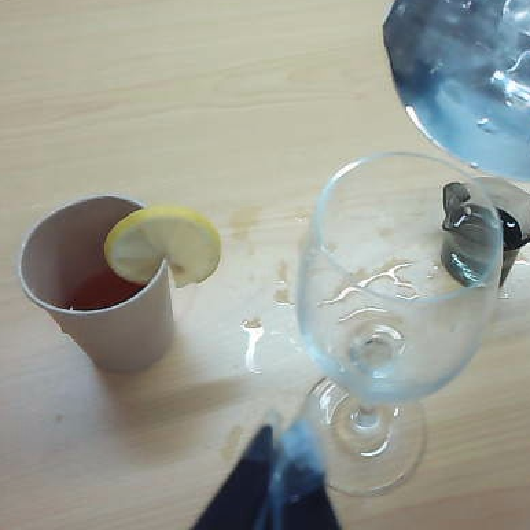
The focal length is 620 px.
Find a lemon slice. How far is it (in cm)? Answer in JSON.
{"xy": [158, 234], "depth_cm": 32.2}
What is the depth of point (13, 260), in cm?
43.0
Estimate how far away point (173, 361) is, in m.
0.39
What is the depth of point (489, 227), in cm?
39.6
